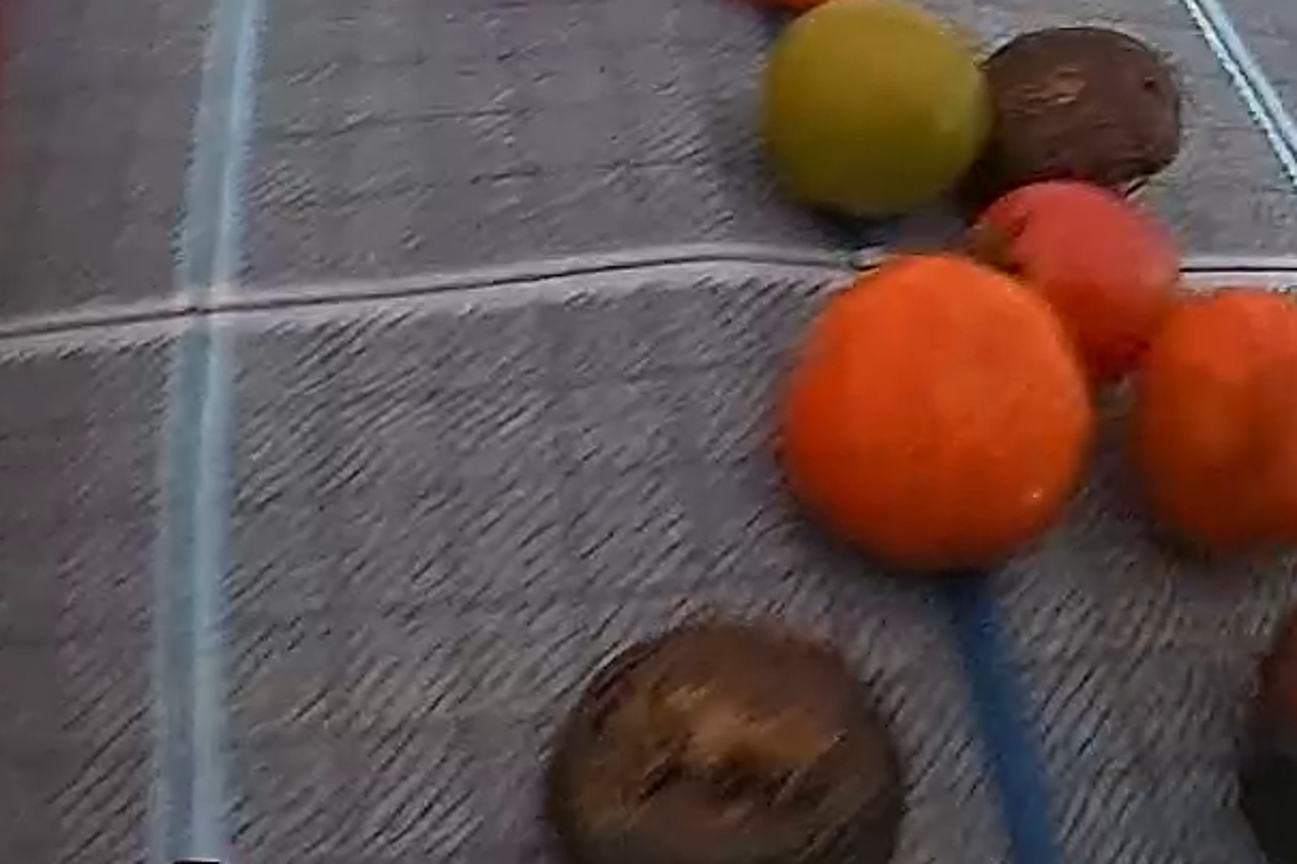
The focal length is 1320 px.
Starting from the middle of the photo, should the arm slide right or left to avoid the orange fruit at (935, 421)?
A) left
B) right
A) left

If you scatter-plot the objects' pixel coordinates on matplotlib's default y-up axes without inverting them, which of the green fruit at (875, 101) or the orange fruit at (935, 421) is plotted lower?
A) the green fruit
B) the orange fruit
A) the green fruit

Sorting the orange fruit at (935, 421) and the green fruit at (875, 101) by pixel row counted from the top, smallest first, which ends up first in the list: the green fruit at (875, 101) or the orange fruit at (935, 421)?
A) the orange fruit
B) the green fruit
B) the green fruit

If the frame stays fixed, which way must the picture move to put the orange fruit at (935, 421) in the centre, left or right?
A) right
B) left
B) left

